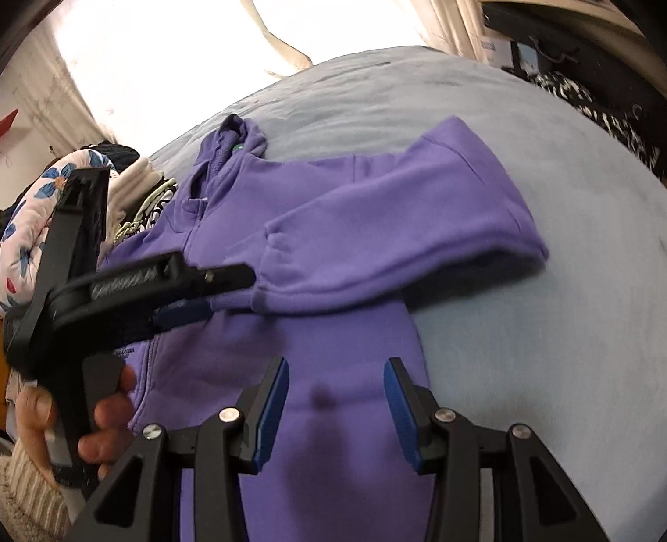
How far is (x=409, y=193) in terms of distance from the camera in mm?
172

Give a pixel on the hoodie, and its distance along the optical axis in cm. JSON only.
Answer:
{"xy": [318, 202], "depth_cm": 23.0}

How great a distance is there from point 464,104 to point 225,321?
0.444 metres

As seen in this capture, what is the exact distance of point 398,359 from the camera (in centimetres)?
10.9

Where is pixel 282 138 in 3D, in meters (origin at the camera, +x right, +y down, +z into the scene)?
(-0.095, -0.248, 0.449)

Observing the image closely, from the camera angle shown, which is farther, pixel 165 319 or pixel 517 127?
pixel 517 127

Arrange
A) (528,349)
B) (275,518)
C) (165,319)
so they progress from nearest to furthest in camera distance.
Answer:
(275,518) < (528,349) < (165,319)

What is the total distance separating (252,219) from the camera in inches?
11.24

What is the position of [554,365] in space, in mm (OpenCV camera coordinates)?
(125, 50, 106)

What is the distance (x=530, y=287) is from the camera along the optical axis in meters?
0.142

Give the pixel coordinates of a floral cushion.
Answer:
[28, 237]

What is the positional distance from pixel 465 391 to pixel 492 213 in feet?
0.337

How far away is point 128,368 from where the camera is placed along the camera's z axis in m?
0.116

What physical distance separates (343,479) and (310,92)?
0.753m

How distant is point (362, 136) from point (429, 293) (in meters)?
0.276

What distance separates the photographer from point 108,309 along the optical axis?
3.46 inches

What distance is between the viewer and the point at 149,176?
0.484 meters

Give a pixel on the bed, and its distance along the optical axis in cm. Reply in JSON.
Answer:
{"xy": [554, 343], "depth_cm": 11.3}

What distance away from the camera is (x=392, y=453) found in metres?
0.107
